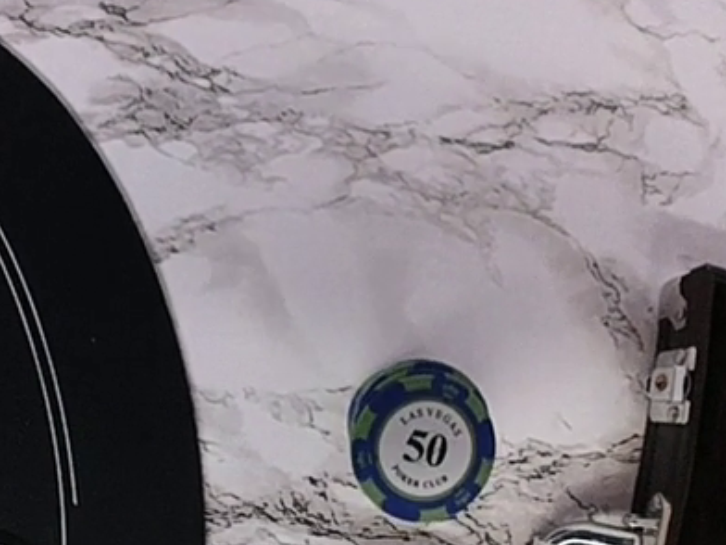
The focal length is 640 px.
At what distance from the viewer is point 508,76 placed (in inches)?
9.92

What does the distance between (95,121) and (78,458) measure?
0.414 feet

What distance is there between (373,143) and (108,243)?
0.343 feet

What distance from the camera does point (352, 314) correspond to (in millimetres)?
225

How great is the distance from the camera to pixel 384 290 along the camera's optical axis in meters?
0.228

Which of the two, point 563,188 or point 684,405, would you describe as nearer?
point 684,405

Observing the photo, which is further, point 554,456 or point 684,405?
point 554,456

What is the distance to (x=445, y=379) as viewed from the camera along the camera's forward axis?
170mm

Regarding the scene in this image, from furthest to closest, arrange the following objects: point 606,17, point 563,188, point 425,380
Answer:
point 606,17
point 563,188
point 425,380

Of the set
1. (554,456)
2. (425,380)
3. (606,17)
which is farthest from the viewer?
(606,17)

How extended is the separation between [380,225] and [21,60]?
0.160m

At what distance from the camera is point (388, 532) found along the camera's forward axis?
0.695 ft

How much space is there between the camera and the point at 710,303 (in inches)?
8.20

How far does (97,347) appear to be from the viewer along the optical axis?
0.207 metres

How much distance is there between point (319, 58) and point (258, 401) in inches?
5.23

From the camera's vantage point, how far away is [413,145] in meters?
0.240

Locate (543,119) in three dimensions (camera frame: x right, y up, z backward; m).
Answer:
(0.075, 0.062, -0.250)

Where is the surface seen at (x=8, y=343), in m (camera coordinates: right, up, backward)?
(-0.126, -0.025, -0.203)

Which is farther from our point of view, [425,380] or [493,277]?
[493,277]

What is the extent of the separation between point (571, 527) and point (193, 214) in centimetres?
17.6

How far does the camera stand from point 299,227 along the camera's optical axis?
228 mm

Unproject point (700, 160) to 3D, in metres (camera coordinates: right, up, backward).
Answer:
(0.153, 0.051, -0.259)

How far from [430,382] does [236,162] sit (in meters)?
0.113
